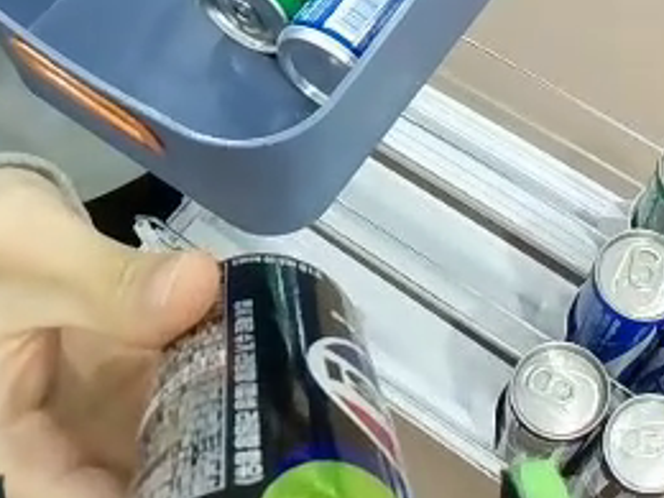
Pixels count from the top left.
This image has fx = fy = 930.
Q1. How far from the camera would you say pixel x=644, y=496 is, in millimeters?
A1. It's roughly 442 millimeters from the lens.

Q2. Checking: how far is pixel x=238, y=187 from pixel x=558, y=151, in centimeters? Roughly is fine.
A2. Estimated: 38 centimeters.

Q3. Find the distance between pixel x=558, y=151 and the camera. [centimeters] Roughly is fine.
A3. That's 66 centimeters.

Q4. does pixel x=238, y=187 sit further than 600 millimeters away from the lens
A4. No.

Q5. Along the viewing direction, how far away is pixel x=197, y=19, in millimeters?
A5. Roughly 424 millimeters from the viewpoint.

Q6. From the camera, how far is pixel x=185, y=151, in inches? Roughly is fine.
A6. Roughly 13 inches.

